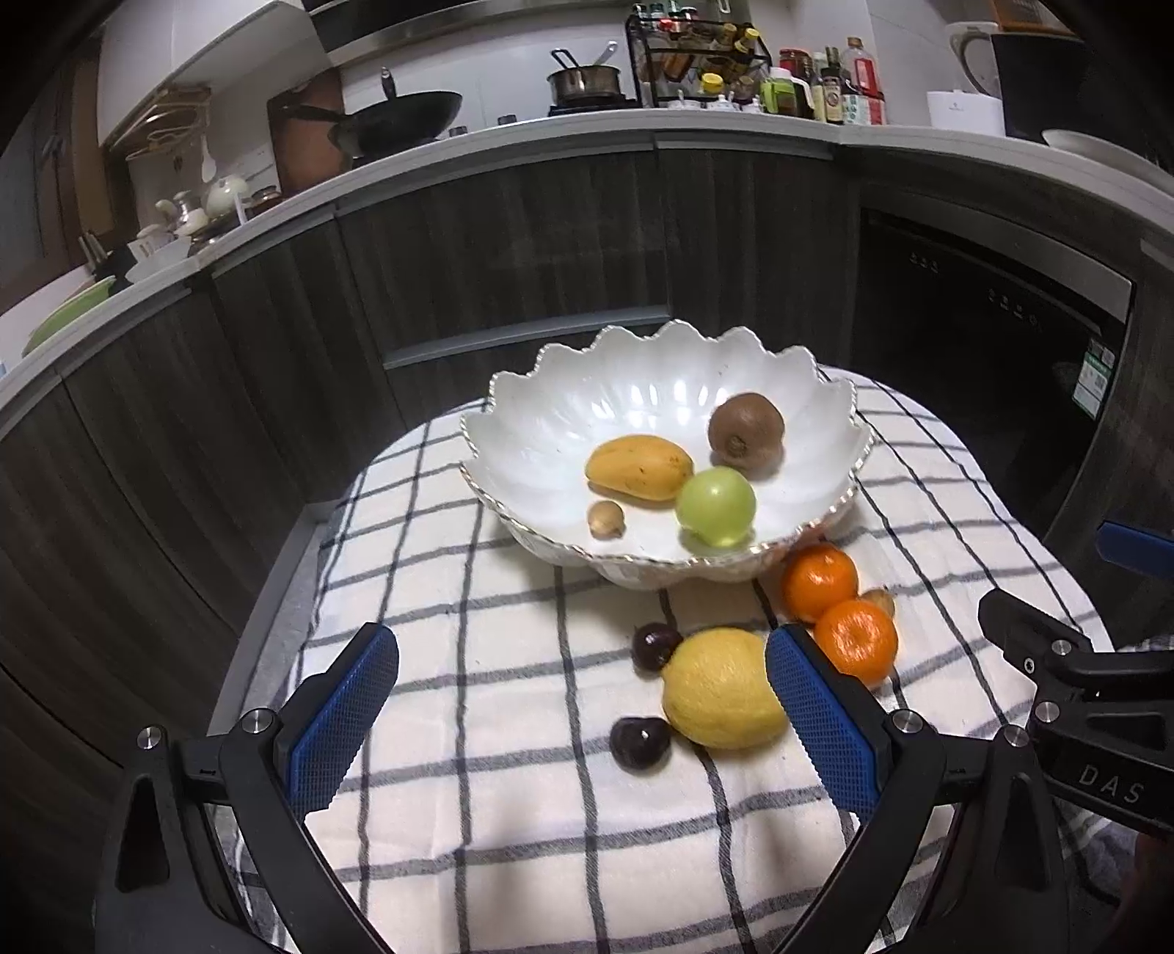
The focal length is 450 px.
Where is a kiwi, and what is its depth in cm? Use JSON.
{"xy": [748, 425], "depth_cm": 29.7}
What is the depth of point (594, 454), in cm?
32.3
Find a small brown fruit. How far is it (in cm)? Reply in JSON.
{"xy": [605, 514], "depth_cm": 28.8}
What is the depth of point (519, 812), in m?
0.171
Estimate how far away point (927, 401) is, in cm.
59.7
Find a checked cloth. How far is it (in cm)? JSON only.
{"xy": [483, 820], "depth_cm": 16.9}
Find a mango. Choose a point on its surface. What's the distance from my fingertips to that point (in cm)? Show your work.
Where the fingertips would meet: at (581, 615), depth ≈ 13.1 cm
Mango: at (637, 465), depth ≈ 29.6 cm
Forward = object depth − fingertip depth = 29.6 − 13.1 = 16.5 cm
Right of the fingertips ≈ 3.7 cm
Down from the fingertips ≈ -5.6 cm
Straight-line distance = √(forward² + right² + down²) = √(16.5² + 3.7² + (-5.6)²) = 17.8 cm
